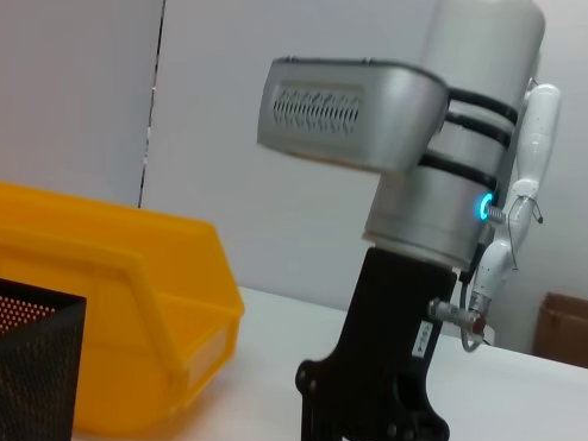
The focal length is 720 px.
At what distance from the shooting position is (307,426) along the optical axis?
1.221ft

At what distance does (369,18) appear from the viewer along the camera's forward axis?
780 millimetres

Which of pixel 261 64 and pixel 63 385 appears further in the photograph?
pixel 261 64

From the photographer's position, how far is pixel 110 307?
41.2 cm

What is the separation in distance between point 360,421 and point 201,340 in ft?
0.449

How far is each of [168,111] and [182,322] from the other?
0.386m

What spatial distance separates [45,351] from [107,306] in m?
0.097

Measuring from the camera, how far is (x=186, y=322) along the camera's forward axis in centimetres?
52.7

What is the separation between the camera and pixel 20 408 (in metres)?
0.305

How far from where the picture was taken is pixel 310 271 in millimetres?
831

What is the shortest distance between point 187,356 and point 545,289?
2551 mm

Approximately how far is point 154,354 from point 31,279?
85mm

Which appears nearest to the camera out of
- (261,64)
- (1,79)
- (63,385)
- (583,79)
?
(63,385)

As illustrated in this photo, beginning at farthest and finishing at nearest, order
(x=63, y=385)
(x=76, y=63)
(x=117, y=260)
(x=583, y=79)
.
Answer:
(x=583, y=79), (x=76, y=63), (x=117, y=260), (x=63, y=385)

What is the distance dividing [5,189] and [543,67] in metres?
2.436

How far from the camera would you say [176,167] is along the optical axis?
85.5 centimetres

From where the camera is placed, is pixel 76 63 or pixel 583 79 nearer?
pixel 76 63

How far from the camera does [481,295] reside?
7.200 ft

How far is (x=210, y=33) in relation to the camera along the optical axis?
825 millimetres

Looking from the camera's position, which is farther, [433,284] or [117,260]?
[117,260]

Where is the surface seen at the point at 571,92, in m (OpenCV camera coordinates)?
(1.000, -0.463, 2.643)

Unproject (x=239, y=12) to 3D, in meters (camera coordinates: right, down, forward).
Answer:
(-0.060, -0.232, 0.813)

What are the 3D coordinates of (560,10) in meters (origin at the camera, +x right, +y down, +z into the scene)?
(0.944, -0.749, 2.614)
